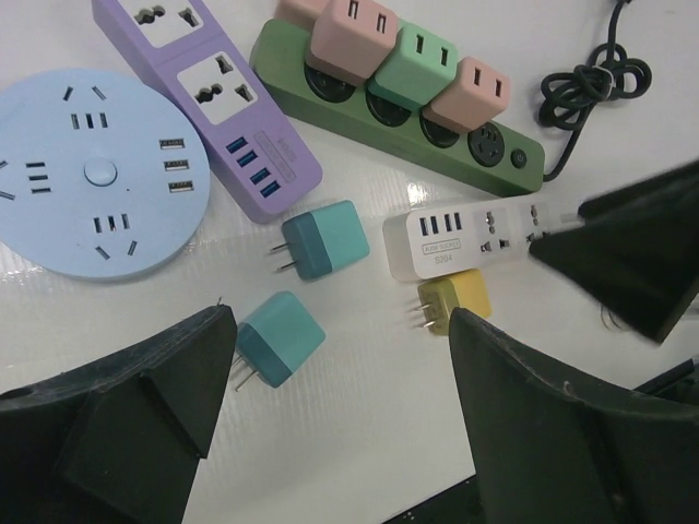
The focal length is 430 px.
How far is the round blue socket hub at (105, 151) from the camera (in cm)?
22.4
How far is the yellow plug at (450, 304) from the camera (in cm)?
33.1
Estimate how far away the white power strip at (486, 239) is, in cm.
32.6
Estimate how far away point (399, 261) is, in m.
0.308
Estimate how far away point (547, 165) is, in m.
0.405
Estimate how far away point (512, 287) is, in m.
0.375
